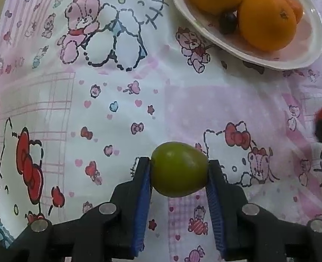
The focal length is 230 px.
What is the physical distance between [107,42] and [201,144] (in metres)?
0.11

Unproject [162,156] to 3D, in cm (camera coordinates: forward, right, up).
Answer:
(11.2, 0.1, -1.2)

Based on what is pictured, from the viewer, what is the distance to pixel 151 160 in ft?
0.38

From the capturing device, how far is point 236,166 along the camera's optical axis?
17.1 centimetres

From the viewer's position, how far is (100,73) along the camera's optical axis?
0.17 meters

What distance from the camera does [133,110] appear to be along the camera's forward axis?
16.7cm

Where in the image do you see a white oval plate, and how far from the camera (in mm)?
(312, 54), 198 mm

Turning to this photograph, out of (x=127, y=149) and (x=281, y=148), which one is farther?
(x=281, y=148)

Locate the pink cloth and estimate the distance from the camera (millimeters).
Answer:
(110, 62), 173 millimeters

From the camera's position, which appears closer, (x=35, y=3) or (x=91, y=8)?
(x=91, y=8)

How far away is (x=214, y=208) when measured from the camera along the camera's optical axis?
0.309 ft

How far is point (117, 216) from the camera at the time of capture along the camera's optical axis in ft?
0.26

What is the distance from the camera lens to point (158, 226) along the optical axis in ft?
0.49

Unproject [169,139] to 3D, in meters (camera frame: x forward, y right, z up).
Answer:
(0.167, 0.006, -0.006)

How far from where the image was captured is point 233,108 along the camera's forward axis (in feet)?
0.61

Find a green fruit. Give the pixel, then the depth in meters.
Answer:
[179, 169], 0.109 meters

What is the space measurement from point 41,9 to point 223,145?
23.4 centimetres

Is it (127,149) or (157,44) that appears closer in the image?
(127,149)

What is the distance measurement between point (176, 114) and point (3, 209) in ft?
0.60

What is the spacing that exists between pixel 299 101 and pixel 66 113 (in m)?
0.21
